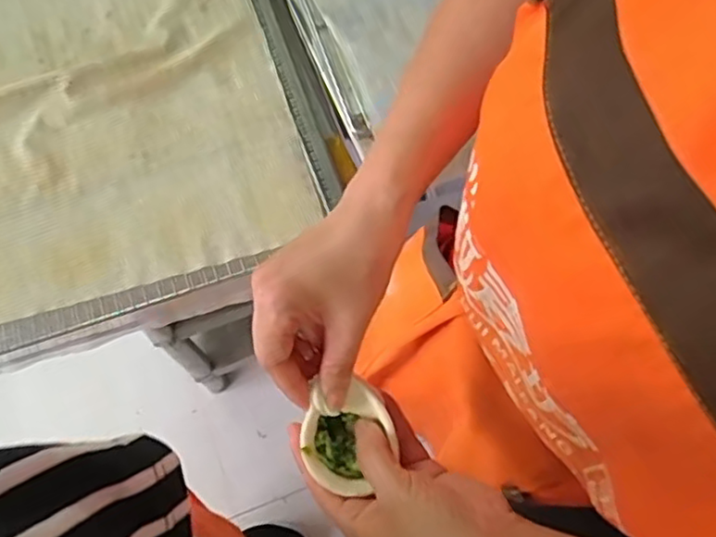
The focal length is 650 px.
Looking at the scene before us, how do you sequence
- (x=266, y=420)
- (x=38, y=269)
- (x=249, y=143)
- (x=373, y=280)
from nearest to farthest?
1. (x=373, y=280)
2. (x=38, y=269)
3. (x=249, y=143)
4. (x=266, y=420)

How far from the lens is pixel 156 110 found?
0.691 m

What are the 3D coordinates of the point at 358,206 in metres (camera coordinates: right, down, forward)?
(0.000, -0.036, 0.379)

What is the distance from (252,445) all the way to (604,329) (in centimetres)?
114.3

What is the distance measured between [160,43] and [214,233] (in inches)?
9.77

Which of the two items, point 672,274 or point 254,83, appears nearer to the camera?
point 672,274

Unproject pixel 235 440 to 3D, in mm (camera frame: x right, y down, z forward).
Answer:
(-245, 344, 1295)

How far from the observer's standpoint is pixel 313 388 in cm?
38.7

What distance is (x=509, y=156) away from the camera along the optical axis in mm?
287

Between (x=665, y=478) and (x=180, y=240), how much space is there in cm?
51.1

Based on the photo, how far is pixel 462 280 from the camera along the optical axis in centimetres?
35.9

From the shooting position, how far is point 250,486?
4.137 feet

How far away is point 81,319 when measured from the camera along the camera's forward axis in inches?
24.22

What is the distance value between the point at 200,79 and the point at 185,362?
0.607m

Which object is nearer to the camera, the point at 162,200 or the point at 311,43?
the point at 162,200

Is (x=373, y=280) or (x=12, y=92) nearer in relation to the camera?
(x=373, y=280)

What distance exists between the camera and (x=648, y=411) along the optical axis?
9.26 inches

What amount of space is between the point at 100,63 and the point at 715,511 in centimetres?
70.3

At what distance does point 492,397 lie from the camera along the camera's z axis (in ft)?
1.496

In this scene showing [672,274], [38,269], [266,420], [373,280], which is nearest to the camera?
[672,274]

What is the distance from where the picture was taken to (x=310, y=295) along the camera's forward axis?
359 millimetres

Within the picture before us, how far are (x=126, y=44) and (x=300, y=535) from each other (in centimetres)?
92.3

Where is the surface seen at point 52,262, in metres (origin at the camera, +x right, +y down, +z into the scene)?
(-0.299, -0.006, 0.626)
